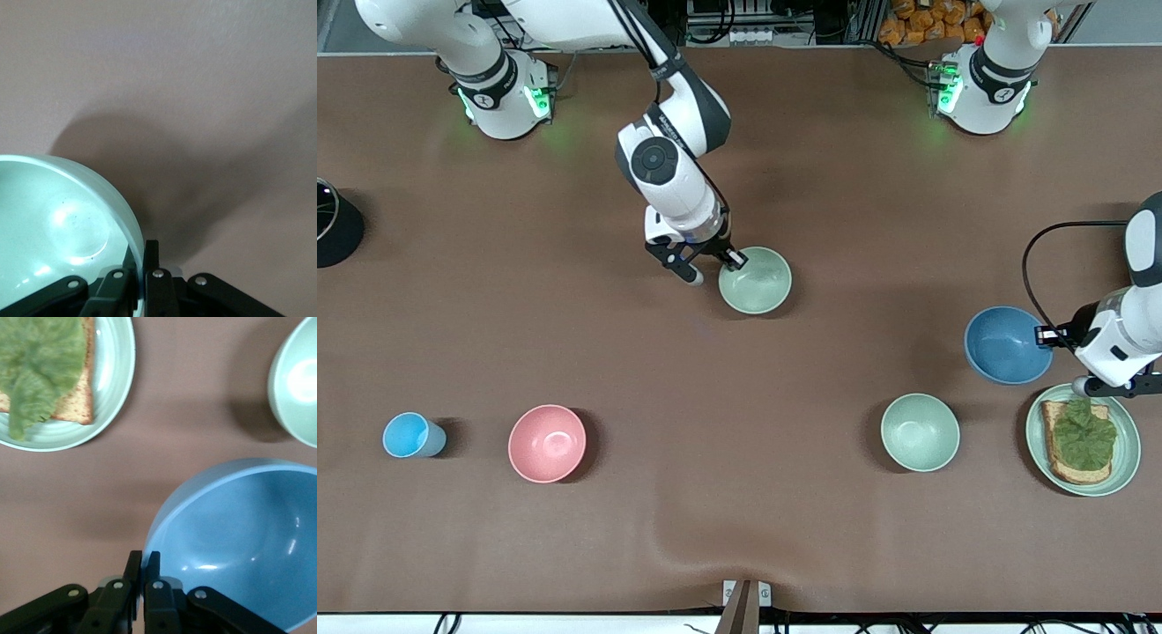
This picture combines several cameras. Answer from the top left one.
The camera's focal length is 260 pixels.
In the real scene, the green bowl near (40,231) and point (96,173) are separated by 68 mm, point to point.
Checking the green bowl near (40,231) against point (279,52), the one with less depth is point (279,52).
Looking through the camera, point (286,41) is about 141 mm away.
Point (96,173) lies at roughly 155 mm from the camera.
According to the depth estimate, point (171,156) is 173 mm from the camera.
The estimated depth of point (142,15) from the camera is 153 mm.
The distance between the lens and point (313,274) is 173 mm.
